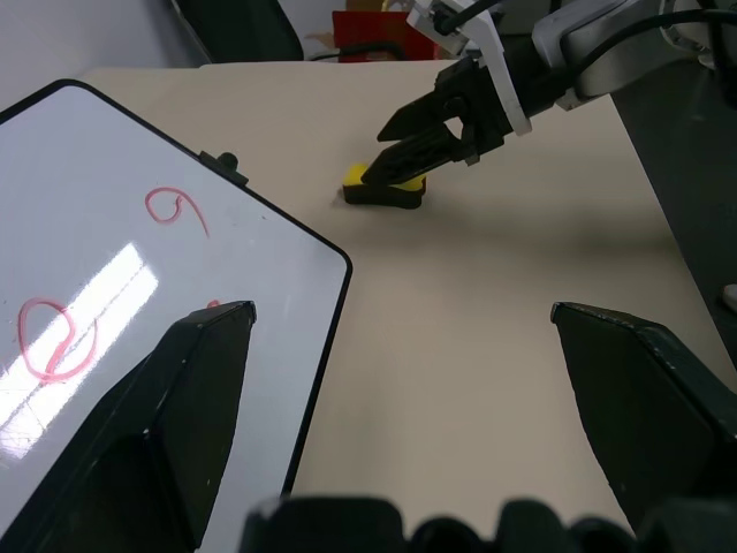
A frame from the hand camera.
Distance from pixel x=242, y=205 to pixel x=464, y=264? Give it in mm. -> Going straight from pixel x=464, y=264 to pixel x=242, y=205 covers 154 mm.
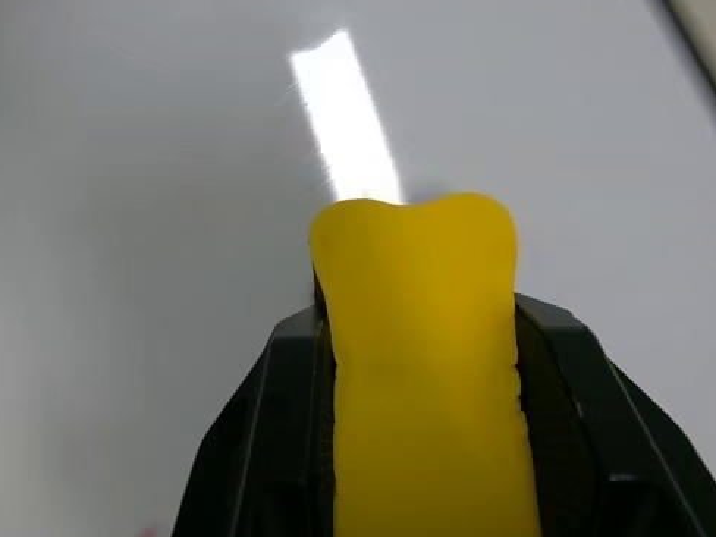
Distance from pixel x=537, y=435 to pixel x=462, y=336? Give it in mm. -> Going straight from pixel x=462, y=336 to pixel x=537, y=435 covers 16 mm.
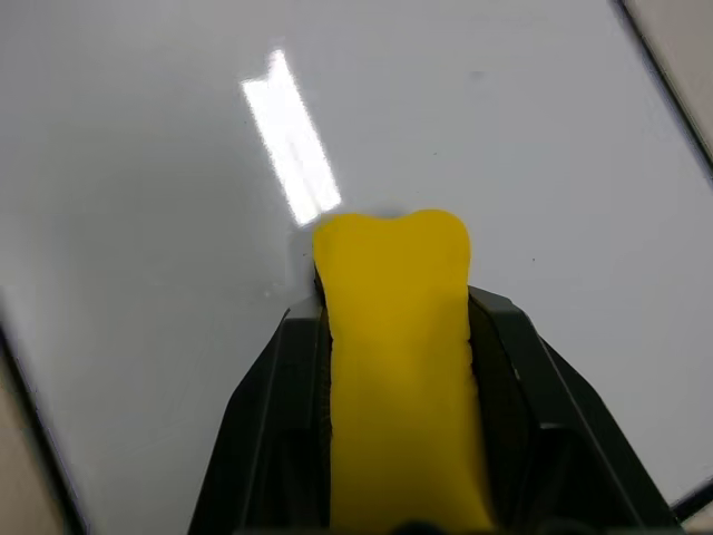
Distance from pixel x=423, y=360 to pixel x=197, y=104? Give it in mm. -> Going straight from pixel x=197, y=104 to pixel x=423, y=360 covers 85 mm.
